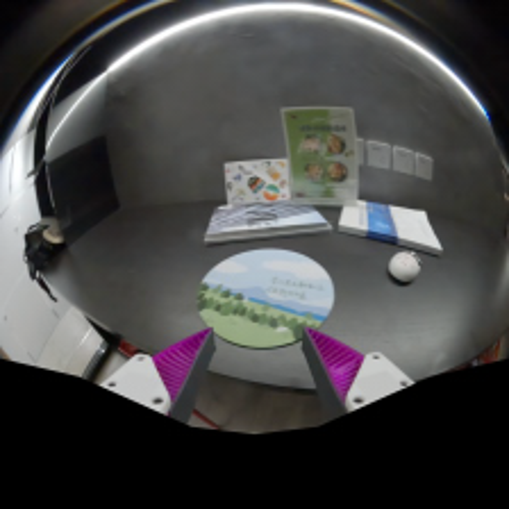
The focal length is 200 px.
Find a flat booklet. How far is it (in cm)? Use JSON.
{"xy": [264, 221], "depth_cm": 50.9}
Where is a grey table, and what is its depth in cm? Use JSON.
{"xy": [137, 285], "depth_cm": 34.6}
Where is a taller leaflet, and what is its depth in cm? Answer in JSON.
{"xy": [321, 153], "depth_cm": 50.3}
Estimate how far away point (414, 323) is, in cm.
20.6
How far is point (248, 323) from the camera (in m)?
0.254
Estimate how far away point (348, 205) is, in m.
0.547
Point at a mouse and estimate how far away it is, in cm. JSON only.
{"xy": [405, 266], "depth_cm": 27.4}
